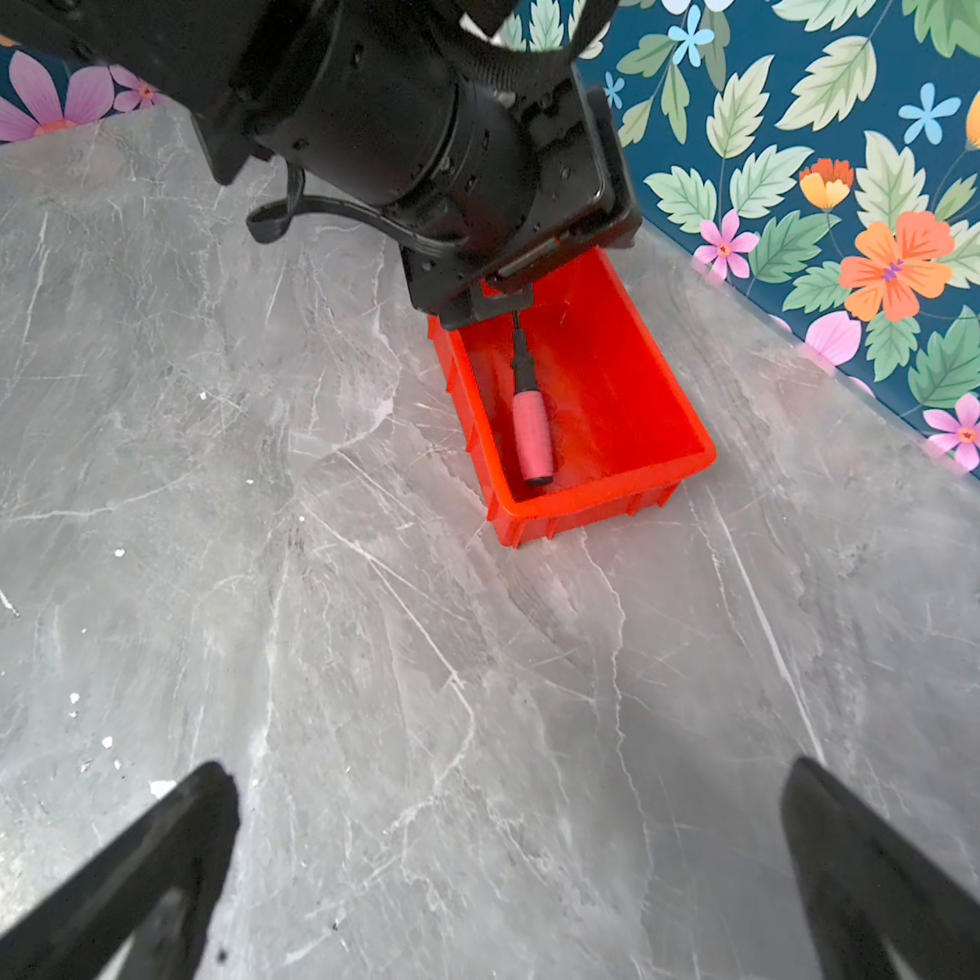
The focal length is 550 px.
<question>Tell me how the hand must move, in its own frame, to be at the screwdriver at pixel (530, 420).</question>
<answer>1.1 in to the right, 1.3 in down, 10.1 in forward</answer>
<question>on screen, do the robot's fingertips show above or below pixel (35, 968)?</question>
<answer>Above</answer>
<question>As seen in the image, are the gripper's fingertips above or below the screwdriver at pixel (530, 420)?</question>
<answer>Below</answer>
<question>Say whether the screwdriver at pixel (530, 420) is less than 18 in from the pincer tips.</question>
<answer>Yes</answer>
